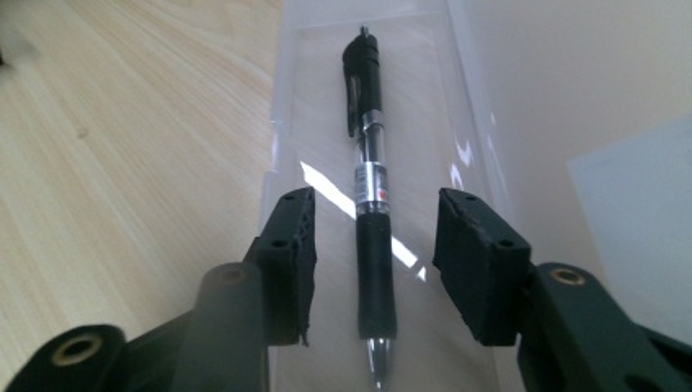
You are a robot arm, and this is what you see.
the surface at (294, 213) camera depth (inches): 3.3
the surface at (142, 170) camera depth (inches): 6.0
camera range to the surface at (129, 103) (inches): 6.8
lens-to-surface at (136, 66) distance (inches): 7.2
